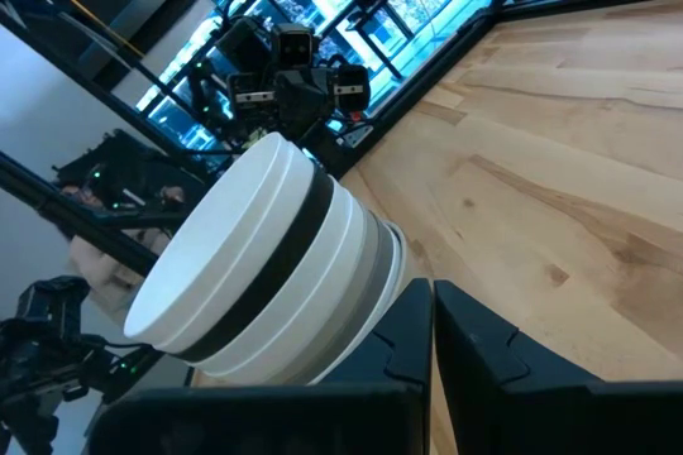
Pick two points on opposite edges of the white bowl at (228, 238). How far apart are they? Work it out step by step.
Actual span ≈ 13.5 cm
Opposite edges: (149, 343), (295, 147)
Span in pixels = √((295 − 149)² + (343 − 147)²) = 244 px
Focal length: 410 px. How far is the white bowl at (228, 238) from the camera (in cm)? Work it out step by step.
Depth = focal length × actual span ÷ span in pixels = 410 × 13.5 ÷ 244 = 22.7 cm
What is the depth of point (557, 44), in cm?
49.6
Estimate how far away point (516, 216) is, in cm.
33.8
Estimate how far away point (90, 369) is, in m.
0.765
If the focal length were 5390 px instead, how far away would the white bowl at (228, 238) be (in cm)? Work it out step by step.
Depth = focal length × actual span ÷ span in pixels = 5390 × 13.5 ÷ 244 = 298.2 cm
